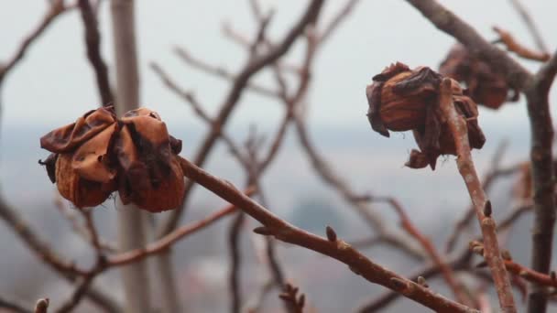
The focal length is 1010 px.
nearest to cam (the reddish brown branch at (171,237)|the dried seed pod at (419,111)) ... the dried seed pod
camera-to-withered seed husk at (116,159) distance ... 0.452 meters
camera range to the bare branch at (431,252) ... 0.770 meters
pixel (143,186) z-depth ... 0.446 meters
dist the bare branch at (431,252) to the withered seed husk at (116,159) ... 0.376 meters
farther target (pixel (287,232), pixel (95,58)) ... pixel (95,58)
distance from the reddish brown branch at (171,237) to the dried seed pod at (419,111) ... 0.243 meters
